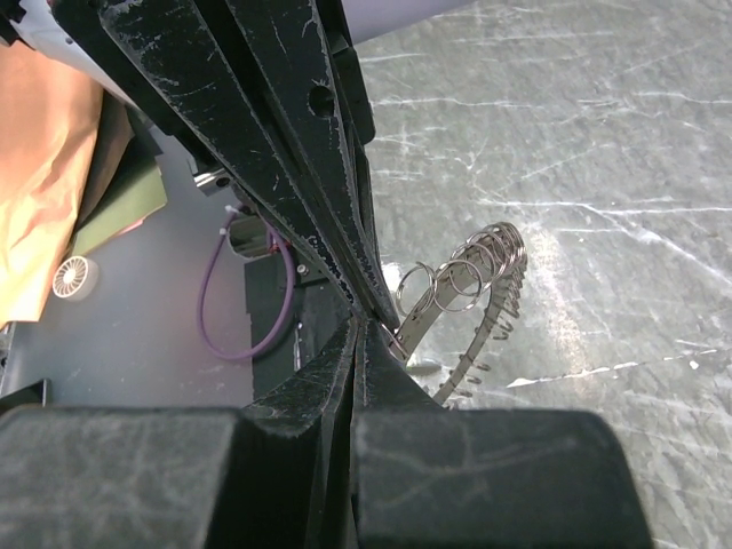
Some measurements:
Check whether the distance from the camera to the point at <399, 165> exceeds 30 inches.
no
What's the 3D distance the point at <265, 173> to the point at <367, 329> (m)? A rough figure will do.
0.06 meters
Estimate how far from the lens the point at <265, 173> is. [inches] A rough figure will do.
5 inches
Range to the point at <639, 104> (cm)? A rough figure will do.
47 centimeters
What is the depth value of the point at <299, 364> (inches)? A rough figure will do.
19 inches
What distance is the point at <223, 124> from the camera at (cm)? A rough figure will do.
13 centimeters
